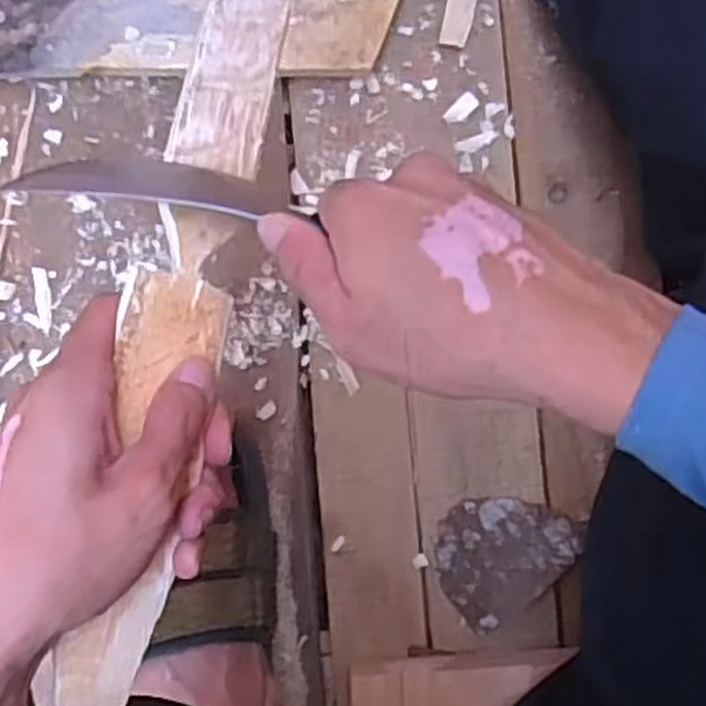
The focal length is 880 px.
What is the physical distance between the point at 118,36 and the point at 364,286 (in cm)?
33.4

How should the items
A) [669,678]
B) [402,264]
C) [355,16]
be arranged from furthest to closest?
[355,16] → [669,678] → [402,264]

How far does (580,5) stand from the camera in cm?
52.8

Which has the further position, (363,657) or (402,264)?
(363,657)

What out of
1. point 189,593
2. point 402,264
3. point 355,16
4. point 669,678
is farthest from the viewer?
point 355,16

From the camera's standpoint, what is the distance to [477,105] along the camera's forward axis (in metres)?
0.577

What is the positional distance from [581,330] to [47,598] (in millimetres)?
197

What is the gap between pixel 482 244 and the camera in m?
0.298

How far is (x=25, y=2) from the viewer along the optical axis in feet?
1.791

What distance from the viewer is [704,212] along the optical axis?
47.0cm

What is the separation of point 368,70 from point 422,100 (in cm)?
4.1

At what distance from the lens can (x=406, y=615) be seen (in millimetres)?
572

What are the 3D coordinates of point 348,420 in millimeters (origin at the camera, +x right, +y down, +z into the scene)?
(-3, 44, 575)

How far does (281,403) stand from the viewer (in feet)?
1.868

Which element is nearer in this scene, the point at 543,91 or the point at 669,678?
the point at 669,678

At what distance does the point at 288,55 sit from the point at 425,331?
0.324m

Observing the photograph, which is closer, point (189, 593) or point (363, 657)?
point (189, 593)

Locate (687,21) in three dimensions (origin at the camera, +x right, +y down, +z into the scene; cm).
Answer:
(18.6, -18.4, 47.2)

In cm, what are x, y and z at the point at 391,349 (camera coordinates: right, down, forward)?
(1.3, -0.1, 30.2)

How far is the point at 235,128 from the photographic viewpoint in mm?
379

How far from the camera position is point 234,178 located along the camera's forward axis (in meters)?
0.369

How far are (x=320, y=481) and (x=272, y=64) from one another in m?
0.282

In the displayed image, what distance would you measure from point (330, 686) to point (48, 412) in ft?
1.129
